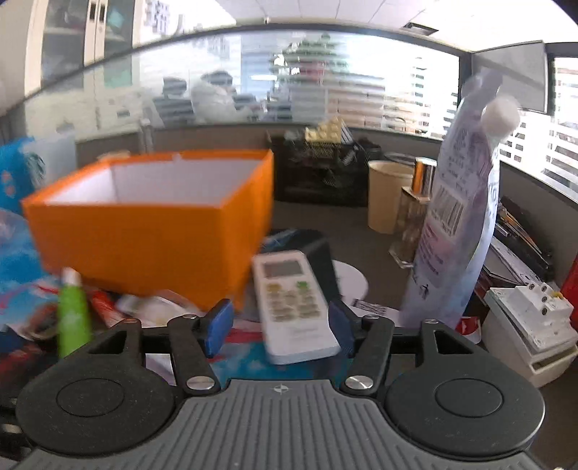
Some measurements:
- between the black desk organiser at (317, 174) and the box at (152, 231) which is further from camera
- The black desk organiser.
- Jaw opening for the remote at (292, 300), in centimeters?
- 5.6 cm.
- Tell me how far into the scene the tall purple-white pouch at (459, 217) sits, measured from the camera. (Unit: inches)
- 5.6 in.
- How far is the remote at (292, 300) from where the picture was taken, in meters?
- 0.222 m.
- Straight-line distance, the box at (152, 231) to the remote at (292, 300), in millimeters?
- 131 mm.
